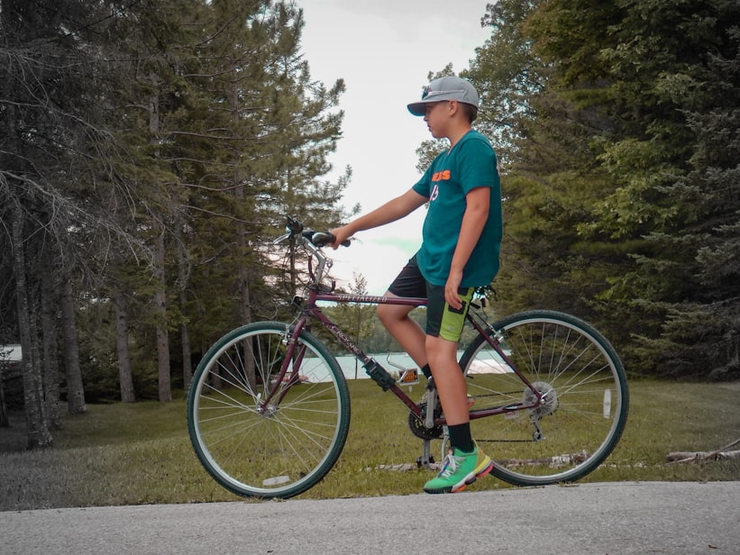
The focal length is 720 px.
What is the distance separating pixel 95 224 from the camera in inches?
470

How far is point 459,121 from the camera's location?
3.75 meters

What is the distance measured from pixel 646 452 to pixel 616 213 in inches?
431

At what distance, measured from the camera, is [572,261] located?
19.4 m

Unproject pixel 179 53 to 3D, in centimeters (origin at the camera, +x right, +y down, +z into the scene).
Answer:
(-403, -475, 1569)

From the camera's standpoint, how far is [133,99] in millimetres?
16872

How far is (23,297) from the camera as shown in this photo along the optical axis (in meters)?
13.4

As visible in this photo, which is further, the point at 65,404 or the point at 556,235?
the point at 65,404

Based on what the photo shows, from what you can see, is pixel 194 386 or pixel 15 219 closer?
pixel 194 386

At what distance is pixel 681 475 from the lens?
4.75 metres

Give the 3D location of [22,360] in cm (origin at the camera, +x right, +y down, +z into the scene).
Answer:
(-660, 159, 1406)

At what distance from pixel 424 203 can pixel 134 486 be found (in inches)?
137

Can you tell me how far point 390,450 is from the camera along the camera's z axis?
27.0 feet

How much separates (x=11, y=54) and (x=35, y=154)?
287 centimetres

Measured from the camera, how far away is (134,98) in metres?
17.0

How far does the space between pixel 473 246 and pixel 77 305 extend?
17.5 metres

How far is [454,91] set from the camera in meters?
3.75

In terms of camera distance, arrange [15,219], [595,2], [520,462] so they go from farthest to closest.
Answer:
[595,2], [15,219], [520,462]

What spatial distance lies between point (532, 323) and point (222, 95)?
81.7 feet

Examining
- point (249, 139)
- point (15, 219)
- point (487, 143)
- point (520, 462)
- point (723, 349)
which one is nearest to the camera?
point (487, 143)

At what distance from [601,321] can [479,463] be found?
51.0 feet

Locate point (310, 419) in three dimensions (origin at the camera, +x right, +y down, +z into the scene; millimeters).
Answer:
(-327, 784, 4002)
